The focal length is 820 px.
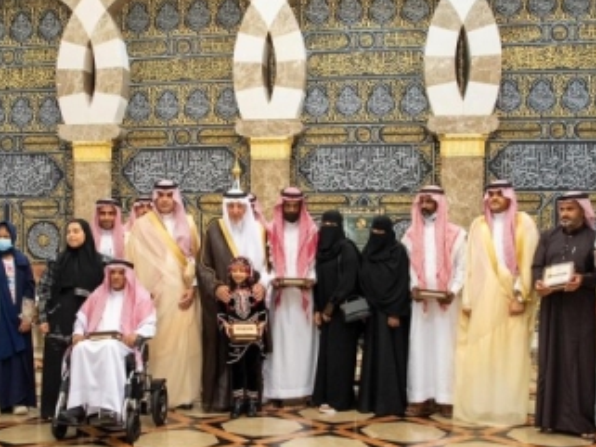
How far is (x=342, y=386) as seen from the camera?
213 inches

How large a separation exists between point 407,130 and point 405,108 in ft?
0.69

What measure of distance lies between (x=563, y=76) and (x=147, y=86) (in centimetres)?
379

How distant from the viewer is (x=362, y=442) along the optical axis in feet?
15.1

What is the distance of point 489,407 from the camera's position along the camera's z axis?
5.14m

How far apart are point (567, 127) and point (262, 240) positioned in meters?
3.20

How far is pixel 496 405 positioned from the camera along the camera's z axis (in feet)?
16.8

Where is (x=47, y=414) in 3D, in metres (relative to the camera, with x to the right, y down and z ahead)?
(-1.57, 1.20, 5.06)

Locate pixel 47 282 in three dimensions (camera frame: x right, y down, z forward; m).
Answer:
(-1.57, 0.37, 5.10)

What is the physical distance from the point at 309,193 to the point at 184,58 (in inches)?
69.4

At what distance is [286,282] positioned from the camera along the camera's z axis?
5.52 meters

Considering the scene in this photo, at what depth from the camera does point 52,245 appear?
26.2 feet

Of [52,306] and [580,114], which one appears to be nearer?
[52,306]

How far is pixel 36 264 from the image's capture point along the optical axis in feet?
25.3

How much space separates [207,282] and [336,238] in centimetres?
94

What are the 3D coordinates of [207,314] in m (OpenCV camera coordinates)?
(-0.62, 0.62, 5.59)

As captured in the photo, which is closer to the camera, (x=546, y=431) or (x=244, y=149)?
(x=546, y=431)

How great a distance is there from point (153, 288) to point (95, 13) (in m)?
3.26

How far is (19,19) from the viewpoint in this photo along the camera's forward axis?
8087mm

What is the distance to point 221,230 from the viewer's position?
18.4ft

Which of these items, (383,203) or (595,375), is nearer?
(595,375)
